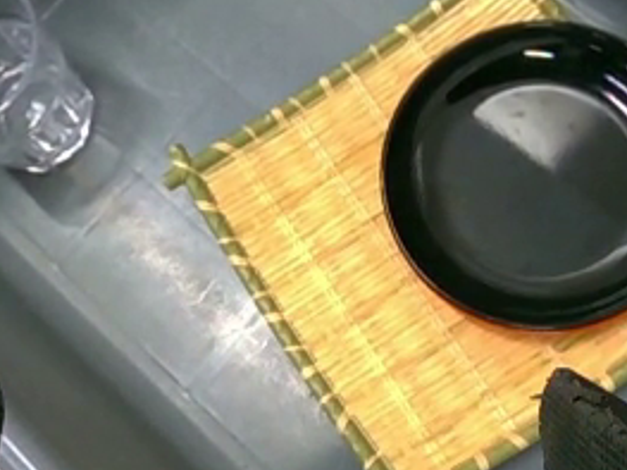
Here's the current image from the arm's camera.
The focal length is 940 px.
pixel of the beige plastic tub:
Not in view.
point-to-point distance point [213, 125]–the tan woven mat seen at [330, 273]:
10.5 centimeters.
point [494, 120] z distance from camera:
46.7 centimeters.
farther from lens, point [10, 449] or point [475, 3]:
Point [475, 3].
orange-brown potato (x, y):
Orange-brown potato not visible.
